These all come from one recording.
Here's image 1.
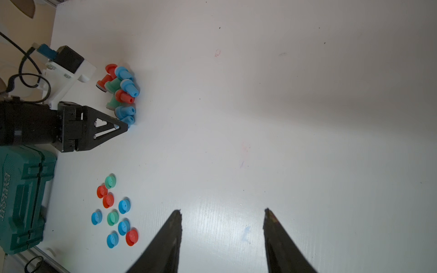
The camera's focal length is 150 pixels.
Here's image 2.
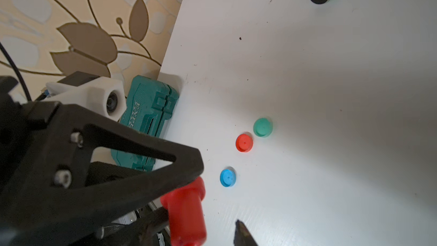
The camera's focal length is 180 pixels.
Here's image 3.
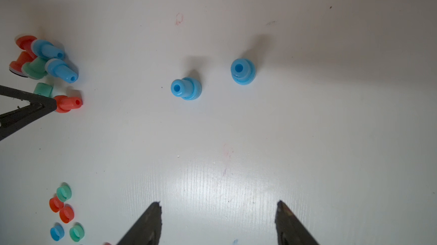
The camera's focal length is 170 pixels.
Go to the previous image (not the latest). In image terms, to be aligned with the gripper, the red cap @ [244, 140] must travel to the left.
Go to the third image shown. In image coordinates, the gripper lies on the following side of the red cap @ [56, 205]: right.
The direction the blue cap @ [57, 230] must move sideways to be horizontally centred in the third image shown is right.
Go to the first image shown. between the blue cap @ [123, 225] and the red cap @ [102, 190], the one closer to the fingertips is the blue cap.
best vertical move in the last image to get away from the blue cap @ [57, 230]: up
